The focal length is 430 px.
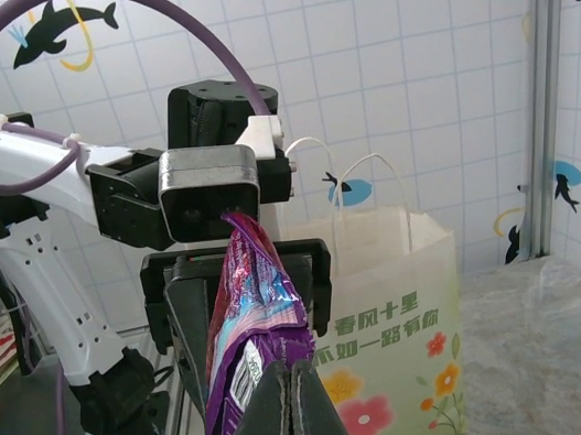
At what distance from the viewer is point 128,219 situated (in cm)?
31.7

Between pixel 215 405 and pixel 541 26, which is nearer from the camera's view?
pixel 215 405

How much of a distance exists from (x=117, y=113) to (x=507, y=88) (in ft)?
2.283

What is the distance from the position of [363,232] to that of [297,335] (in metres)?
0.436

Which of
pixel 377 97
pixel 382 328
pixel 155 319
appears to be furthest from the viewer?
pixel 377 97

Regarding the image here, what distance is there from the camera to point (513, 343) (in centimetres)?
63.8

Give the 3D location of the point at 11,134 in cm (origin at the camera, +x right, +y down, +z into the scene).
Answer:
(-26.3, -7.8, 39.9)

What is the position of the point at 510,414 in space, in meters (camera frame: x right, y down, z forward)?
(0.269, 0.241, 0.523)

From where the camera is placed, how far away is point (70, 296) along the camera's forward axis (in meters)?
0.480

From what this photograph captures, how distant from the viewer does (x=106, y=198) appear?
0.322 meters

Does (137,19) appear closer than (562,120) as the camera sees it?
Yes

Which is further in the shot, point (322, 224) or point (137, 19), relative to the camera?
point (137, 19)

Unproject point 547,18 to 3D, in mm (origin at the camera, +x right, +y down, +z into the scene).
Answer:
(434, -337, 738)

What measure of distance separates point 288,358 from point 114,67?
718 mm

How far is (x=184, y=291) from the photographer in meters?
0.204

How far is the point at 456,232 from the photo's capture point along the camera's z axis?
34.73 inches

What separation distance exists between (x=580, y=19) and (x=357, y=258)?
548mm

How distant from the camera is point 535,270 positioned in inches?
31.88

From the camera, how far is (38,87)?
2.280ft

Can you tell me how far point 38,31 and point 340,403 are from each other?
27.48 inches

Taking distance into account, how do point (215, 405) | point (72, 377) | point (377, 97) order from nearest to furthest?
point (215, 405) → point (72, 377) → point (377, 97)

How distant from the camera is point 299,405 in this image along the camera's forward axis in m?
0.071

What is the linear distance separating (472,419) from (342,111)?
0.516m
